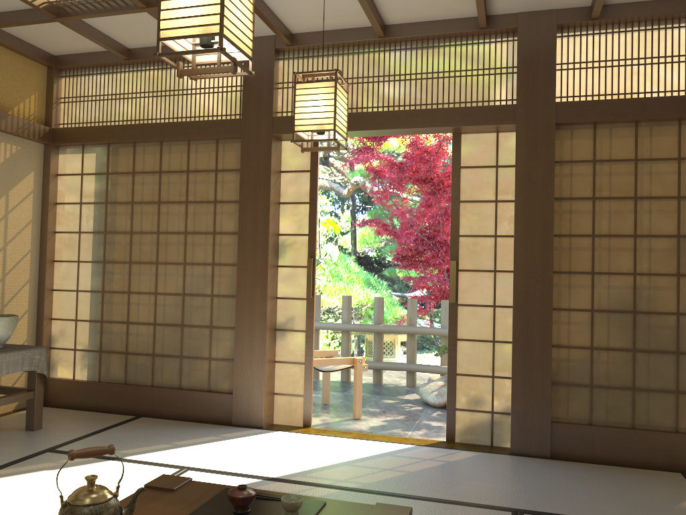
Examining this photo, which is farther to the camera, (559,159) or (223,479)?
(559,159)

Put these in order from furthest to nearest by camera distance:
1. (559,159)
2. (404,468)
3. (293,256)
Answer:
(293,256) > (559,159) > (404,468)

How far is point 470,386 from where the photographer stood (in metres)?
4.26

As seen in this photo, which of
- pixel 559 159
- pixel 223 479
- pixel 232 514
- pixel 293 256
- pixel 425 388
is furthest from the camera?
pixel 425 388

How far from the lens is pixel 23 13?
13.9 feet

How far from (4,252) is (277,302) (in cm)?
221

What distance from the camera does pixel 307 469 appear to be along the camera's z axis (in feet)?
11.6

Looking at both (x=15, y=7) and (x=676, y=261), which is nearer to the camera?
(x=676, y=261)

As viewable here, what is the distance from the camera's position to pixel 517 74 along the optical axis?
405cm

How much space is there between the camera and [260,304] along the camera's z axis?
4505 mm

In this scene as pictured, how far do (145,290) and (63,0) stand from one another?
2202 millimetres

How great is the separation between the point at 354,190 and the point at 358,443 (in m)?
6.99

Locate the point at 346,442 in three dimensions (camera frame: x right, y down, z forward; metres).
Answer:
(0.02, 1.29, 4.13)

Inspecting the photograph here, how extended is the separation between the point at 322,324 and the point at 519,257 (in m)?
3.57

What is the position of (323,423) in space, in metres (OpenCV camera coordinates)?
(-0.17, 1.42, 5.10)

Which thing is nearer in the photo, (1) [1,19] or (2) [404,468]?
(2) [404,468]

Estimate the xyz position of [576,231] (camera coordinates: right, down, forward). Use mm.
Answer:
(1572, -178, 4000)

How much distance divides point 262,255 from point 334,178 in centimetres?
630

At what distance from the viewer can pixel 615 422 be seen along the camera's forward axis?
3.89 metres

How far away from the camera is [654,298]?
152 inches

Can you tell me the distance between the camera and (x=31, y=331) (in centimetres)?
502

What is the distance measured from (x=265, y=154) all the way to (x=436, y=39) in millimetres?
1513

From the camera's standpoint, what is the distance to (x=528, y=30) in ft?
13.3
